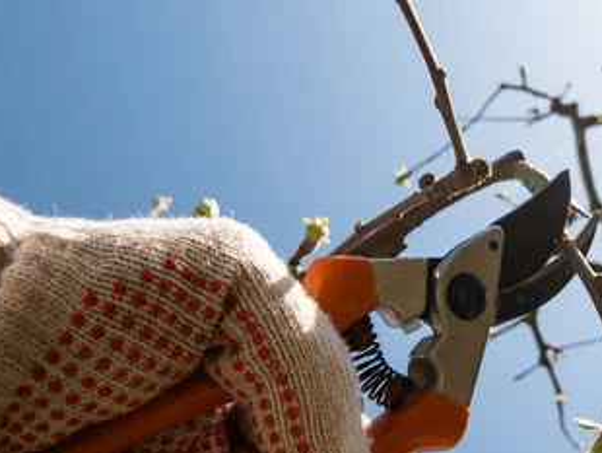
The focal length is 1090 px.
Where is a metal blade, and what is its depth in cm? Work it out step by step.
Position in the image: (533, 232)
Edges: (501, 288), (566, 170)
Span in pixels = √((566 - 501)² + (288 - 170)²) = 135 px
Real span ≈ 4.5 cm
Depth = focal length · real span / span in pixels = 1090 · 4.5 / 135 = 36.3 cm
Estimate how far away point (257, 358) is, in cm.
28.1
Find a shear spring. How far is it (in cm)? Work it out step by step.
Position in the image: (375, 368)
Edges: (352, 323), (397, 409)
Span in pixels = √((397 - 352)² + (409 - 323)²) = 97 px
Real span ≈ 2.9 cm
Depth = focal length · real span / span in pixels = 1090 · 2.9 / 97 = 32.6 cm
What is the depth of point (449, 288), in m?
0.345
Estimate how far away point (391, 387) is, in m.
0.328
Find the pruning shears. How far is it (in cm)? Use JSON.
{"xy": [397, 434], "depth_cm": 32.0}
